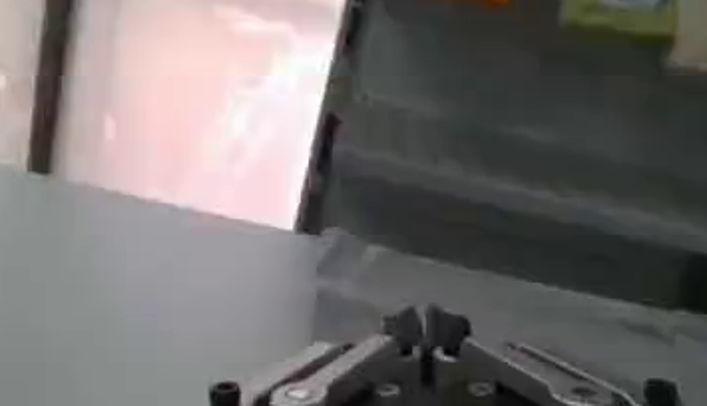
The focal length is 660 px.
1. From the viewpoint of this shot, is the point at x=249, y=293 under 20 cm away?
No.
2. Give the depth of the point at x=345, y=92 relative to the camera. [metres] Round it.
1.42
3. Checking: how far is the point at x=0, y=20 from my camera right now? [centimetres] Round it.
165
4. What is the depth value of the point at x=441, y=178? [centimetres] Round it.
110
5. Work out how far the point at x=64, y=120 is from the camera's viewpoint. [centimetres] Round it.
171
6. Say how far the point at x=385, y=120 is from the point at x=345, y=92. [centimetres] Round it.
14
